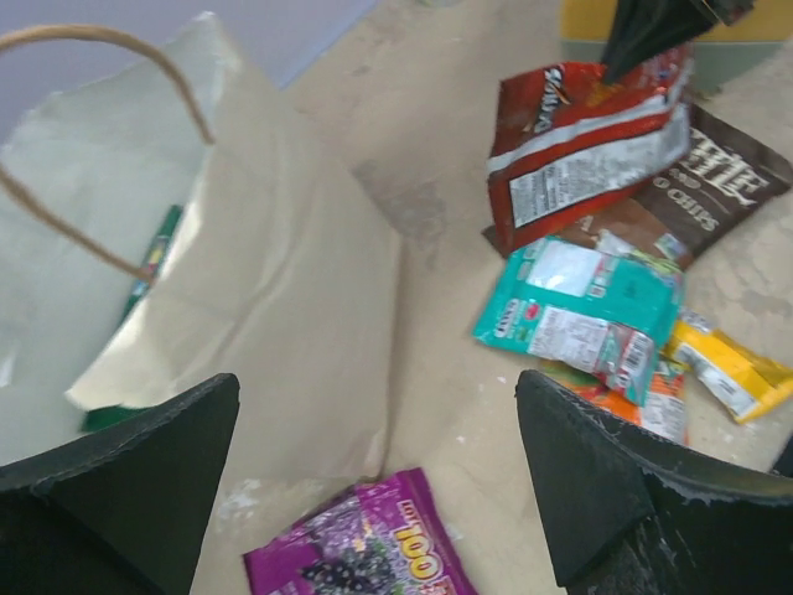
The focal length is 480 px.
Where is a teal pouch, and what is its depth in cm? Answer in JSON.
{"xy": [592, 310], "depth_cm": 44.8}
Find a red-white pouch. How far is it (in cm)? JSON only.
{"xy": [579, 143], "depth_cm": 43.3}
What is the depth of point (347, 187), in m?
0.401
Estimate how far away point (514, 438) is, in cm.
46.3
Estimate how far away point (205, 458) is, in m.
0.122
